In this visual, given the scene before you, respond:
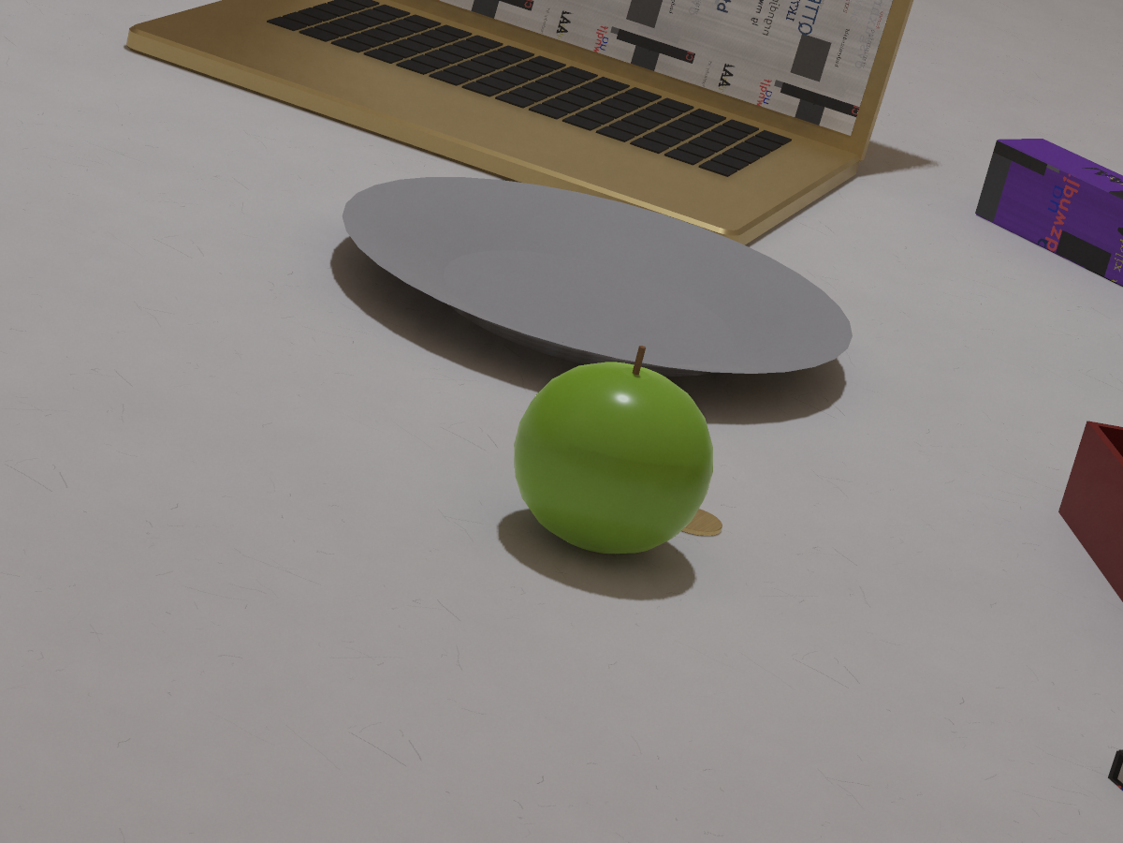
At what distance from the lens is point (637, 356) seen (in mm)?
1147

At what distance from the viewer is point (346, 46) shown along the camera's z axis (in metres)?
1.697

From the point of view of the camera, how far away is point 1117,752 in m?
1.081

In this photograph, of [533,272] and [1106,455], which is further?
[533,272]

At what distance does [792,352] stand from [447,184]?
193 millimetres

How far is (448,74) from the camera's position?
1.693m

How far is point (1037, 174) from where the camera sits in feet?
5.581

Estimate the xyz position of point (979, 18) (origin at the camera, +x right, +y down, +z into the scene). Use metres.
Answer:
(0.286, -0.276, 2.231)

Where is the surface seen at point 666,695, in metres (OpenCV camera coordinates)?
(0.034, 0.089, 1.063)

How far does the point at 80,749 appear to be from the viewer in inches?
36.66

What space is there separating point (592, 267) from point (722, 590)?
1.112 feet

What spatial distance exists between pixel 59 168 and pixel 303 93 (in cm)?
20.5

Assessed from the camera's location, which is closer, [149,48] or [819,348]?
[819,348]

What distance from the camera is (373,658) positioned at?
1.035 m

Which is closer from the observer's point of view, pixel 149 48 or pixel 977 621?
pixel 977 621

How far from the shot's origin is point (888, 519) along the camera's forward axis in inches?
49.86

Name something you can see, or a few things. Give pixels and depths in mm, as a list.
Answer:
- plate [596,277]: 1455 mm

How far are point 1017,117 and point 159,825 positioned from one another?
1179 mm
